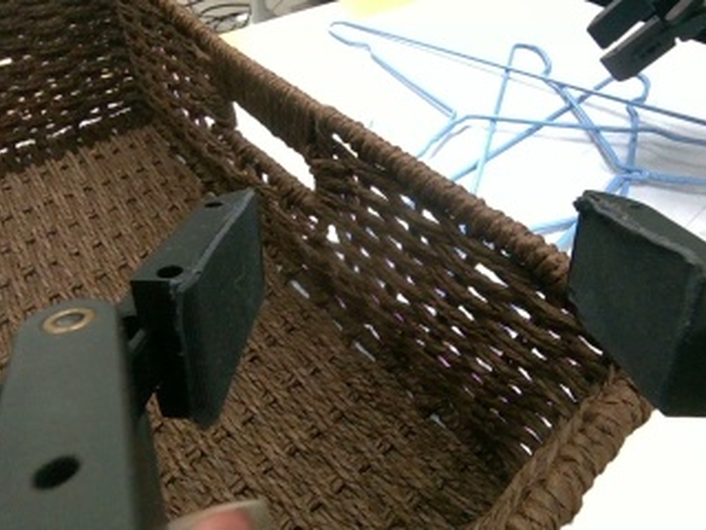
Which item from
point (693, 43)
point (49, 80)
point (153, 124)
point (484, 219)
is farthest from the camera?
point (693, 43)

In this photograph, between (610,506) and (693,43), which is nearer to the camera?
(610,506)

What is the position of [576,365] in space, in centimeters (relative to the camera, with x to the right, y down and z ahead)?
(6.7, 3.0, 13.8)

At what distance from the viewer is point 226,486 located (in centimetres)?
20.0

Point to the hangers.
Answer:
(581, 122)

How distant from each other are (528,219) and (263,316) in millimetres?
183

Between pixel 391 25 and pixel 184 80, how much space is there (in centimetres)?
31.1

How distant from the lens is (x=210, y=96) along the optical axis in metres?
0.262

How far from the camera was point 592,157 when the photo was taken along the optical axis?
0.360 m

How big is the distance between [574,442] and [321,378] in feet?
0.499

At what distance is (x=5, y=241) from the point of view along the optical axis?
29.3cm

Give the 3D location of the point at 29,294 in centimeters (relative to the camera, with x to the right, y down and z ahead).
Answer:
(-17.2, 1.6, 26.7)

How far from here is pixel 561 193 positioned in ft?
1.089

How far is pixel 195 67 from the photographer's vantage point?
262 millimetres

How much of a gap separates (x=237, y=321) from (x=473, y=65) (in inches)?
17.26

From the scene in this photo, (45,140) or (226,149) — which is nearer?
(226,149)

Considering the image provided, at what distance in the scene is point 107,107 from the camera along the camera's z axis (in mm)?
364

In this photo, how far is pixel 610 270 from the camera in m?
0.094

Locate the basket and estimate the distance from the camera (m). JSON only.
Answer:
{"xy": [415, 255], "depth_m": 0.179}
